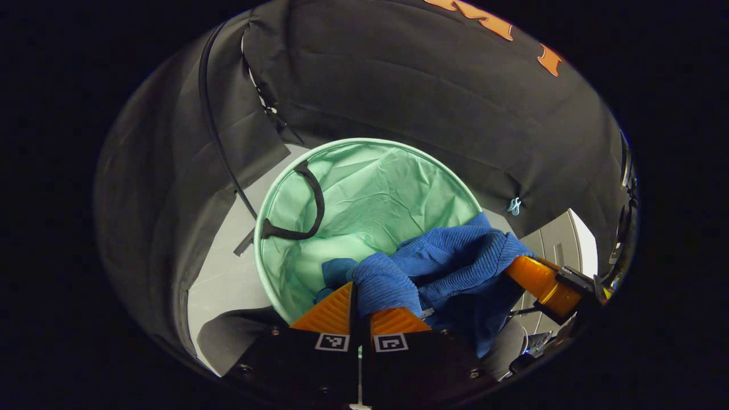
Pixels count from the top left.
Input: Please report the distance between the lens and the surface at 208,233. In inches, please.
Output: around 21.2in
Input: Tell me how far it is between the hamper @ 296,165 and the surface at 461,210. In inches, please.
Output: around 12.0in
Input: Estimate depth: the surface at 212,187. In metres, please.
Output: around 0.557m
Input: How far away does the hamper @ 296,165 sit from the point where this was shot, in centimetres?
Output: around 23.3cm
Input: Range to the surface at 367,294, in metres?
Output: around 0.122m
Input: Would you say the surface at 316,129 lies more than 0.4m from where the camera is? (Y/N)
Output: Y
